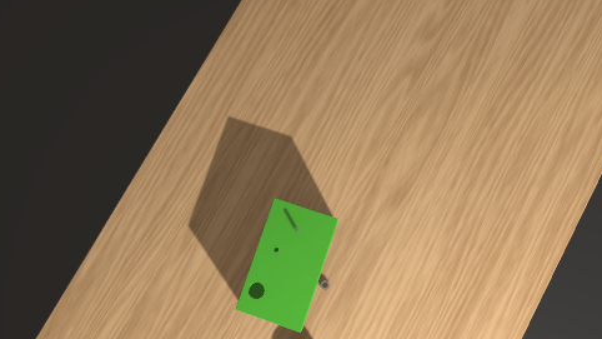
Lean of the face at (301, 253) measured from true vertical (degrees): 90
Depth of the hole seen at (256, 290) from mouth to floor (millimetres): 13
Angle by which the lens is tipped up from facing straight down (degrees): 11
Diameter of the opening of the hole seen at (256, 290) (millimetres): 23
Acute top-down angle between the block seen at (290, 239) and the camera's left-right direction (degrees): 71
